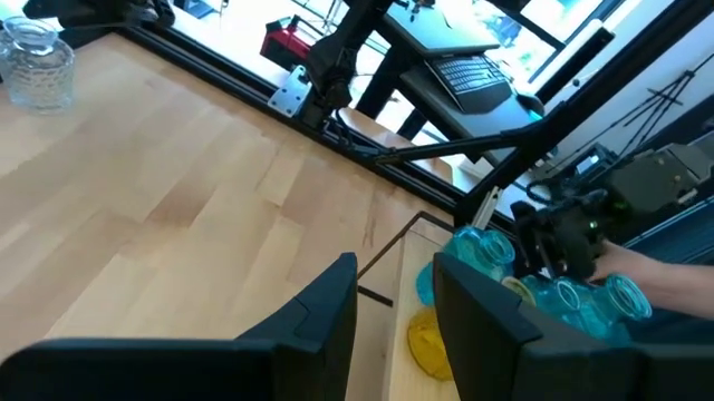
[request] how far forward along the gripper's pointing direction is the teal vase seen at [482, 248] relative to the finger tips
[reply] About 19.3 cm.
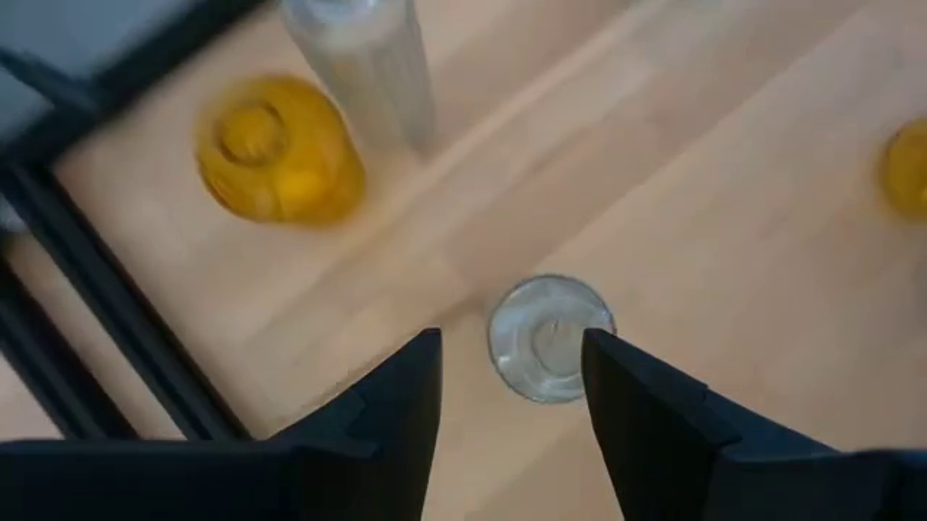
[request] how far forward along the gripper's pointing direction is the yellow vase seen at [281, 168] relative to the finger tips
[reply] About 11.0 cm.
